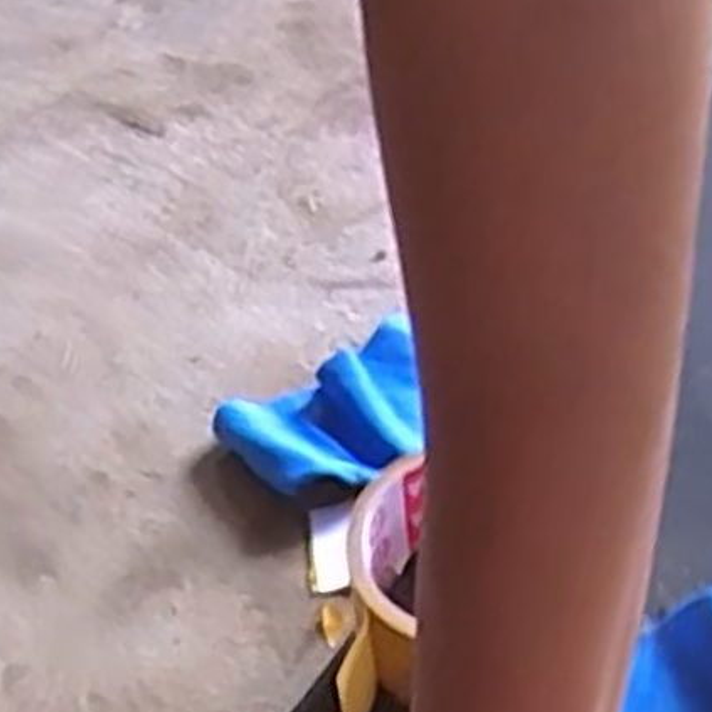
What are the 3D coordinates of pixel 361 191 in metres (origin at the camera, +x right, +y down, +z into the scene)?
(0.004, -0.092, 0.701)

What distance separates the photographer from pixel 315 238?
2.197ft

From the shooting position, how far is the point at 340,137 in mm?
743

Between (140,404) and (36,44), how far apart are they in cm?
34.7

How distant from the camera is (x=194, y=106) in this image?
770 mm

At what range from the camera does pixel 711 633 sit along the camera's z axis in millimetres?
410

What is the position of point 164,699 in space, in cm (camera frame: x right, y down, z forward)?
(-7.1, 12.8, 47.5)

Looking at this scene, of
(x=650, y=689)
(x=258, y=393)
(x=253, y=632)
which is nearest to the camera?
(x=650, y=689)

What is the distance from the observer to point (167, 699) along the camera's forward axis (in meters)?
0.475

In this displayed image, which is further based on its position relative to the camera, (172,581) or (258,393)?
(258,393)

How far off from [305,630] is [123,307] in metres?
0.217

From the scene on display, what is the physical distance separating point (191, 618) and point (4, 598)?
0.249 ft

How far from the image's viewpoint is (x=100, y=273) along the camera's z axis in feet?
2.158

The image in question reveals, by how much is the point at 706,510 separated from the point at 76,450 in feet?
0.916

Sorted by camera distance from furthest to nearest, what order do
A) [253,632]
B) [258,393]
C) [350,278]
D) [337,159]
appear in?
[337,159] → [350,278] → [258,393] → [253,632]

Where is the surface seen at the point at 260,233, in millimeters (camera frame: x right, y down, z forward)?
(-50, -66, 675)

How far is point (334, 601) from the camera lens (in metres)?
0.499

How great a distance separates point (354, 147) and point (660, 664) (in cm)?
40.6

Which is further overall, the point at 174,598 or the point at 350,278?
the point at 350,278

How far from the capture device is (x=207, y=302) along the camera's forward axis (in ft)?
2.103

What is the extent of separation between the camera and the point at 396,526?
448 mm

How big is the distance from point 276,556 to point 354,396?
86mm
